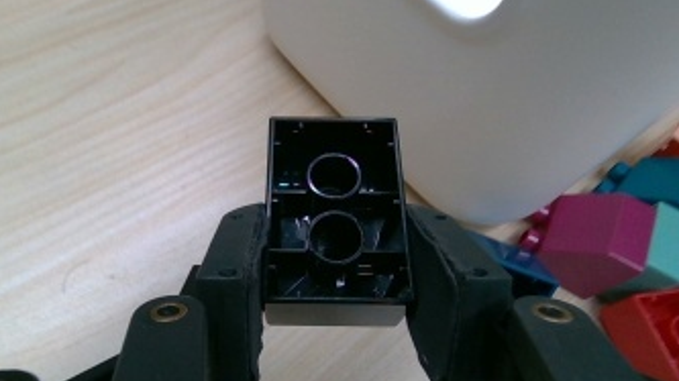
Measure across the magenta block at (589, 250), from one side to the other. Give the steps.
Physical span ≈ 4.1 cm
Edges: (589, 194), (589, 296)
Span in pixels = 296 - 194 = 102 px
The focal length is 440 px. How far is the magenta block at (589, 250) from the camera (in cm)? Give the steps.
Distance from the camera = focal length × physical span / span in pixels = 440 × 4.1 / 102 = 17.7 cm
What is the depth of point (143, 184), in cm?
18.8
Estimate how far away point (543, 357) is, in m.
0.059
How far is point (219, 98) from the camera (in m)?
0.214
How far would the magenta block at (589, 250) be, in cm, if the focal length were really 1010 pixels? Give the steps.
Distance from the camera = focal length × physical span / span in pixels = 1010 × 4.1 / 102 = 40.6 cm
